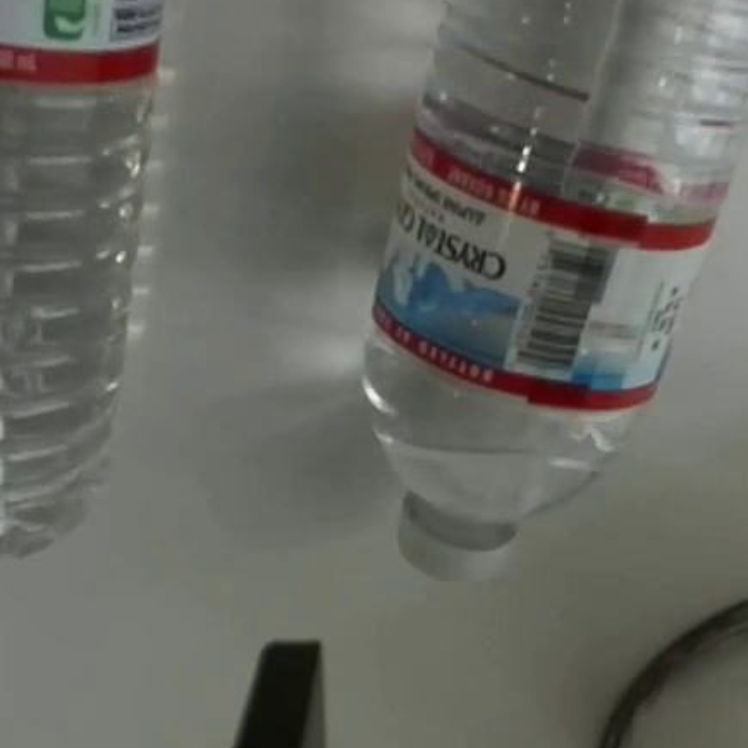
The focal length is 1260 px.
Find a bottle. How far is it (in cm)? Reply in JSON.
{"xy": [613, 18], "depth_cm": 21.6}
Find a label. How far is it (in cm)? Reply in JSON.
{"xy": [9, 0], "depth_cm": 19.1}
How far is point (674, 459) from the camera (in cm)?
34.6
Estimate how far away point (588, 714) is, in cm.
39.4
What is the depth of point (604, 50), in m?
0.219
